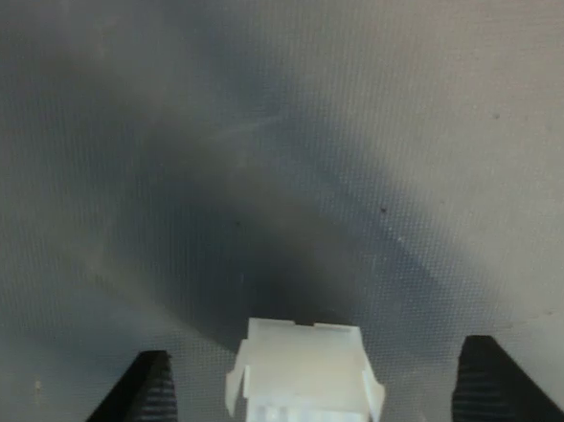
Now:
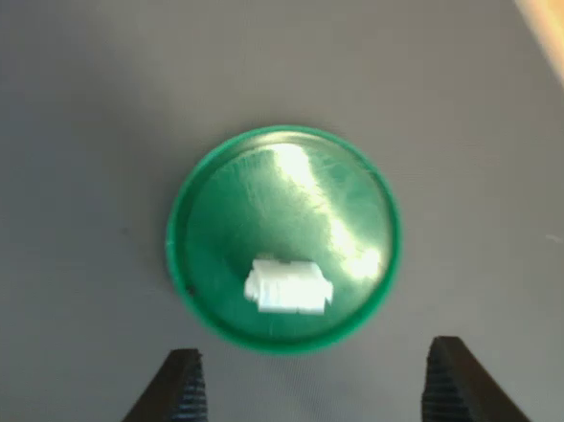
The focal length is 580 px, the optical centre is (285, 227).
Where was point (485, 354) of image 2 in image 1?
out of view
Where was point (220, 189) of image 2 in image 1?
out of view
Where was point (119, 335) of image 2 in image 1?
out of view
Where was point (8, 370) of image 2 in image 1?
out of view
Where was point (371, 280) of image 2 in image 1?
out of view
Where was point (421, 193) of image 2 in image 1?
out of view
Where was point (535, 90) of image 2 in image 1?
out of view
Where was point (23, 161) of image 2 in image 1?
out of view
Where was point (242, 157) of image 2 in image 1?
out of view
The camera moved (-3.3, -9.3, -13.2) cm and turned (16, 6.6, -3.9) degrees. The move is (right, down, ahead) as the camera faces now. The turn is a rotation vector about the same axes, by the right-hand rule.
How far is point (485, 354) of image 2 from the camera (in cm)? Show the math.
In image 1: out of view, so can't triangulate
Depth ≈ 23.5 cm
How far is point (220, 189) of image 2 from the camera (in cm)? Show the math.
In image 1: out of view, so can't triangulate
Depth ≈ 20.7 cm
